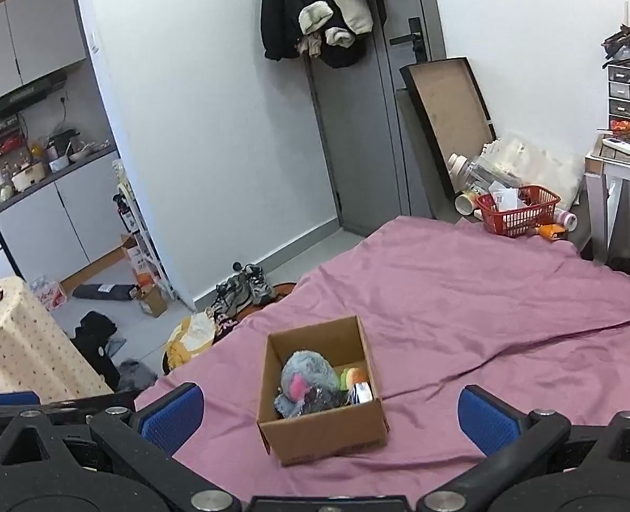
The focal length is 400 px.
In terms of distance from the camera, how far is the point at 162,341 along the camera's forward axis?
1567mm

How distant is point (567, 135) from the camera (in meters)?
1.00

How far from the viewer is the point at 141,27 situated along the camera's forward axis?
4.031 feet

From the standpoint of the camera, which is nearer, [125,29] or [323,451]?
[323,451]

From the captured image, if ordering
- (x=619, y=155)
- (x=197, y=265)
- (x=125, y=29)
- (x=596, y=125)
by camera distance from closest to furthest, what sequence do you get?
1. (x=619, y=155)
2. (x=596, y=125)
3. (x=125, y=29)
4. (x=197, y=265)

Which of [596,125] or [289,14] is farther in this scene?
[289,14]

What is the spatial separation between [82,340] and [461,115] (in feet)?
5.11

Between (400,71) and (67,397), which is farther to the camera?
(400,71)

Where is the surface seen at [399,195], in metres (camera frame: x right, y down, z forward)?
(0.369, -0.269, 1.710)

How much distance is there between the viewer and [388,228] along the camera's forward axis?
1.00 metres

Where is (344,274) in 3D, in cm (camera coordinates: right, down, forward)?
(6.4, 4.0, 86.1)

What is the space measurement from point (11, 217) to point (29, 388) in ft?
6.46

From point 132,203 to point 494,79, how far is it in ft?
5.02

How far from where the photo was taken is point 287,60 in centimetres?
166.1

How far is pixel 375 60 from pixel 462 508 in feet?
5.34

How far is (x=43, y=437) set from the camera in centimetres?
6.4

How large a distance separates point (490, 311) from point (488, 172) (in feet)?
1.75

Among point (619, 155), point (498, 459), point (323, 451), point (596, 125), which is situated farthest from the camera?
point (596, 125)

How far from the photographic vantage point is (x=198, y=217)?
1613 mm

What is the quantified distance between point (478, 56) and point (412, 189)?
66.4 cm

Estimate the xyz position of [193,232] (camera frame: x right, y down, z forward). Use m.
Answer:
(-0.507, -0.105, 1.613)

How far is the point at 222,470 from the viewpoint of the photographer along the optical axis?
498 mm

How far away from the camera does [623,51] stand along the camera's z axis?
2.186 feet
